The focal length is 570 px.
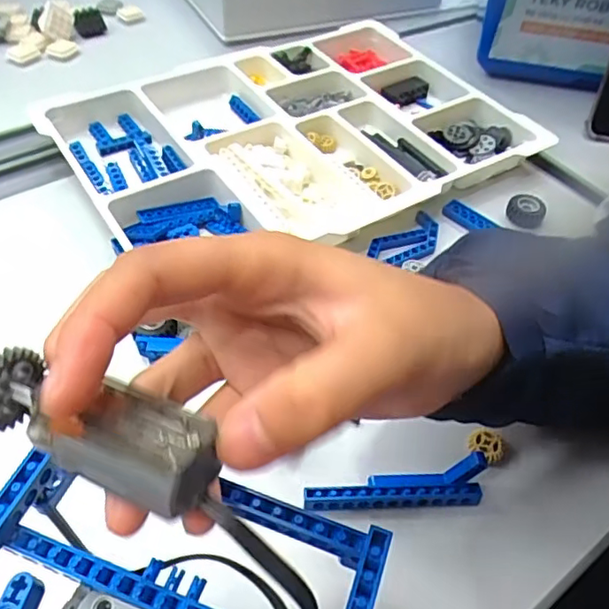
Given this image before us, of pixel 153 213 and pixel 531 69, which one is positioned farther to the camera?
pixel 531 69

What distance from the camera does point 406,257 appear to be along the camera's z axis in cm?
42.9

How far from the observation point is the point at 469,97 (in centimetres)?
55.2

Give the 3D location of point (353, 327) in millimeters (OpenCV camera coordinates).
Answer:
(14, 7, 167)

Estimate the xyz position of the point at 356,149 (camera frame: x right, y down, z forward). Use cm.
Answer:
(4.5, -13.4, 49.0)

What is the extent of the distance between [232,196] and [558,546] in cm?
31.3

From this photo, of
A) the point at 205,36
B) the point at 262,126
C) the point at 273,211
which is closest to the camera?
the point at 273,211

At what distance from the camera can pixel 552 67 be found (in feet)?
1.869

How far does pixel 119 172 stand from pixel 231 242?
336mm

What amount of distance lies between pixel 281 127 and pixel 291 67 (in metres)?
0.103

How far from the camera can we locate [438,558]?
29.4cm

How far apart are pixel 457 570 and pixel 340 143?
362 mm

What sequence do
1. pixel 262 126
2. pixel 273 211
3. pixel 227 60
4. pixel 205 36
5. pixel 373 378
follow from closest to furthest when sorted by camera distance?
pixel 373 378 < pixel 273 211 < pixel 262 126 < pixel 227 60 < pixel 205 36

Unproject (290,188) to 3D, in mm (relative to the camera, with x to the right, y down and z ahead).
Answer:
(-11, -95, 463)

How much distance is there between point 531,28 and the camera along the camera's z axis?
1.886ft

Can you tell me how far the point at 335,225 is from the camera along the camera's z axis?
471 mm

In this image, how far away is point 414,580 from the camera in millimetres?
286

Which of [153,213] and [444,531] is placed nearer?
[444,531]

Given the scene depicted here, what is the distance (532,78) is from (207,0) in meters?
0.372

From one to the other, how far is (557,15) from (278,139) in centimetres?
32.2

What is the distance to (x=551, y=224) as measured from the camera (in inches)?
18.45

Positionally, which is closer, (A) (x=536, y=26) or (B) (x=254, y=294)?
(B) (x=254, y=294)

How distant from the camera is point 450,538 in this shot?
11.90 inches
